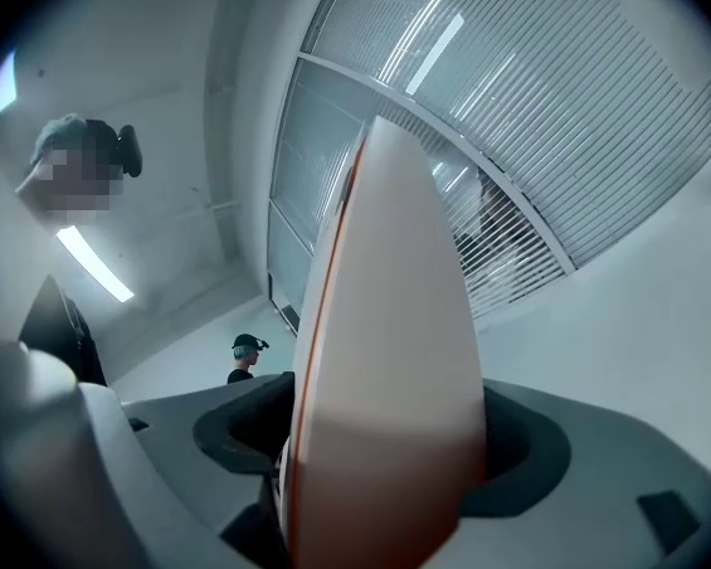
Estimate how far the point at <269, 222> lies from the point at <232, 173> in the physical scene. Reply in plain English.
Somewhere around 1.004 m.
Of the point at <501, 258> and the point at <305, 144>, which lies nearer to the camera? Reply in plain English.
The nearer one is the point at <501, 258>.
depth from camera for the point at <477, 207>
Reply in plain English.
That's 0.518 m.
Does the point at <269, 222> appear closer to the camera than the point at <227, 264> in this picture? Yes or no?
yes
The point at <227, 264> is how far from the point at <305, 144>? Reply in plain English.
Approximately 2.896 m.
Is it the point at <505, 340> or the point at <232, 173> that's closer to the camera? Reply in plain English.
Looks like the point at <505, 340>.
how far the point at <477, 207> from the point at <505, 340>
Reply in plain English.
Around 0.422 m.
